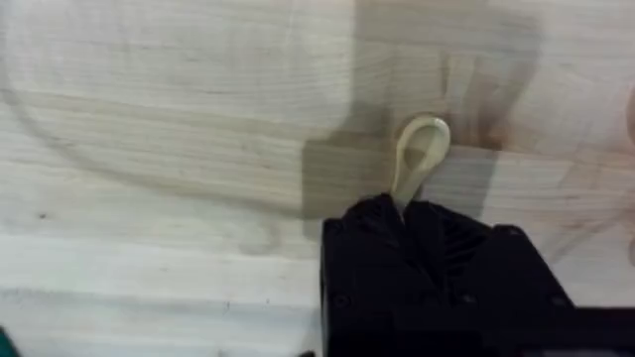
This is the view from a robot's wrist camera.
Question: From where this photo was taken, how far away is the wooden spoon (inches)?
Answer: Depth: 8.0 inches.

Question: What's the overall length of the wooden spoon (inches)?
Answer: That's around 1.9 inches.

